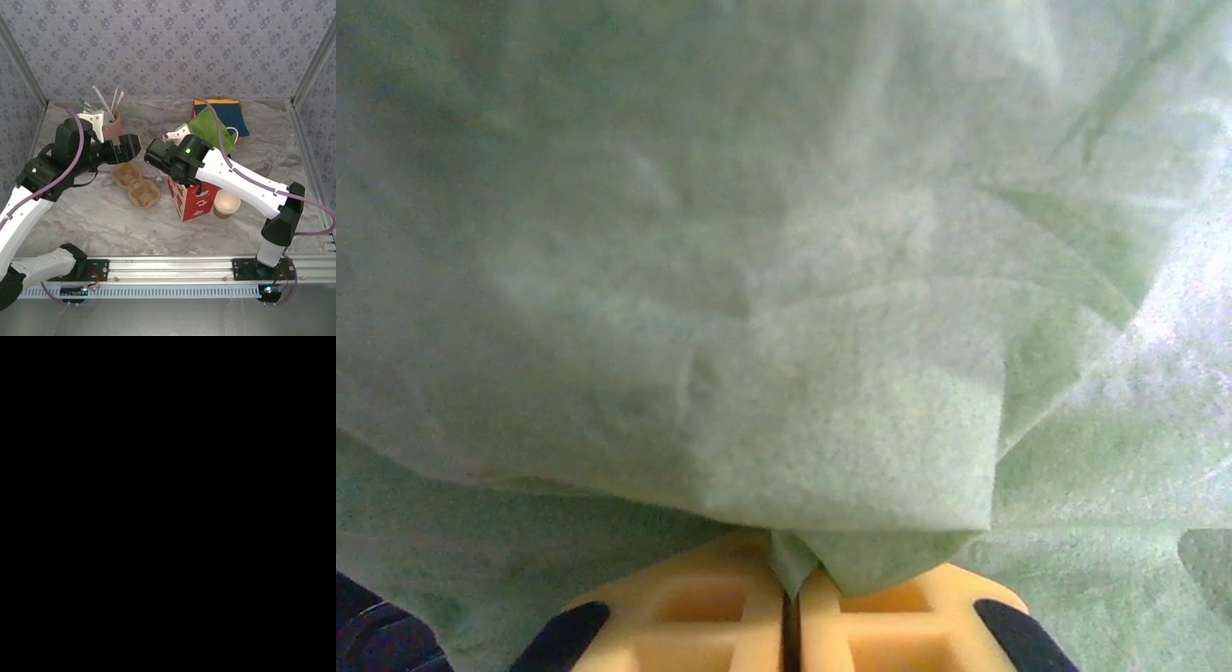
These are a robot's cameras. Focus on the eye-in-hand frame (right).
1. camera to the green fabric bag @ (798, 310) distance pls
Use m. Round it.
0.06 m
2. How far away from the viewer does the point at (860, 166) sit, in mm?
69 mm
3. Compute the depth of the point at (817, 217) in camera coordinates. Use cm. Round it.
7 cm
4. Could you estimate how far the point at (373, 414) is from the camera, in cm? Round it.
7 cm
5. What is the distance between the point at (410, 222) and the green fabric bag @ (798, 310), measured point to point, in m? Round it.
0.05 m
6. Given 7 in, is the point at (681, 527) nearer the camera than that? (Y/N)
Y
